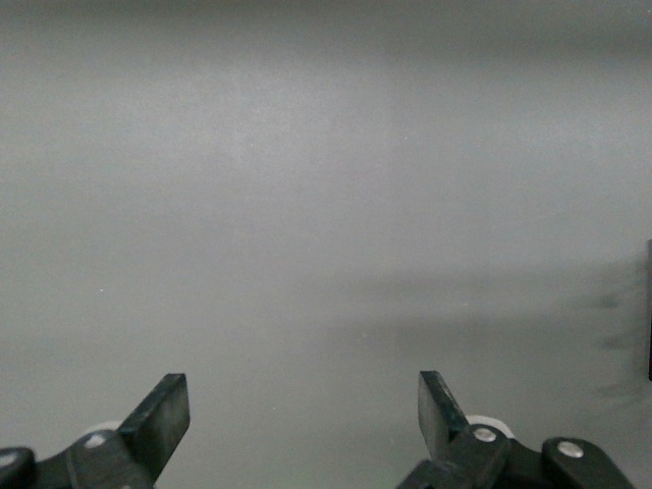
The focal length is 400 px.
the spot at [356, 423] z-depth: 61.7 centimetres
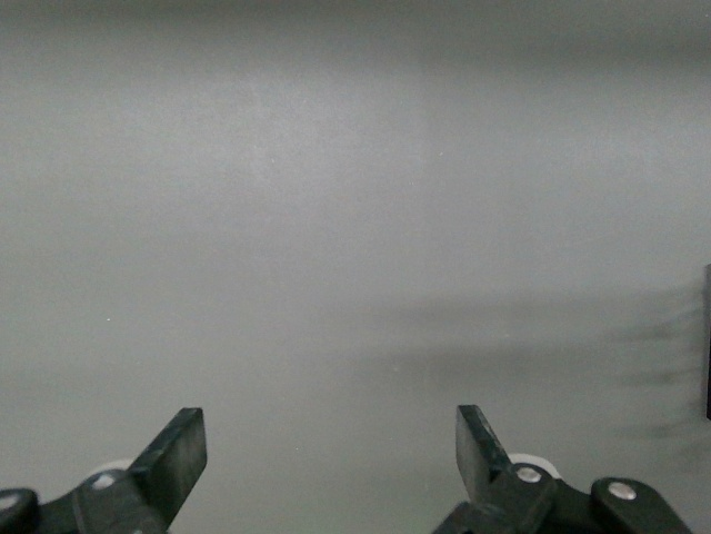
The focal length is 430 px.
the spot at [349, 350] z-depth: 58.9 centimetres
